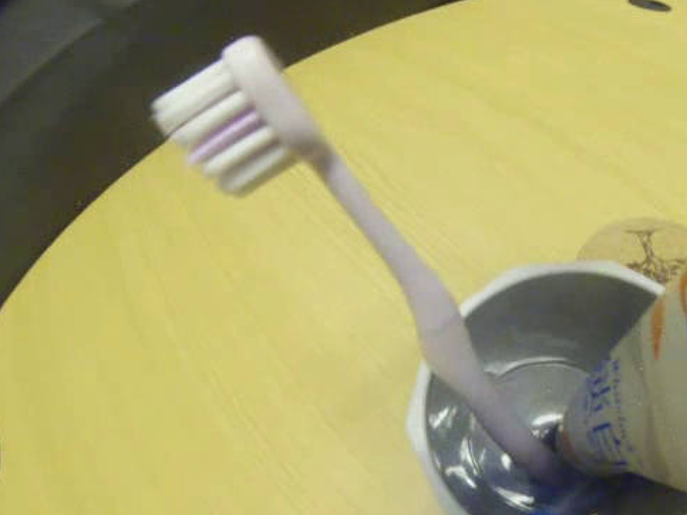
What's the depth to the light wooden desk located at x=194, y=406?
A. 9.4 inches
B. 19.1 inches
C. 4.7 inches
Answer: A
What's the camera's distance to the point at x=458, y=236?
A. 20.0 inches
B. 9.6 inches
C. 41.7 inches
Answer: B
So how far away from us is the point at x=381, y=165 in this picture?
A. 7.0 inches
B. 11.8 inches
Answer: B
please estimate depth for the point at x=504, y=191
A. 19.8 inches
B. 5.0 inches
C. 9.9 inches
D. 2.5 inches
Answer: C
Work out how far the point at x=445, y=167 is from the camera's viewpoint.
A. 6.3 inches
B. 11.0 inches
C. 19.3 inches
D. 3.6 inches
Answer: B
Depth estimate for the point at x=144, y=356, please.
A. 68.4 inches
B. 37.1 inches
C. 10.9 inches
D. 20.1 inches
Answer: C
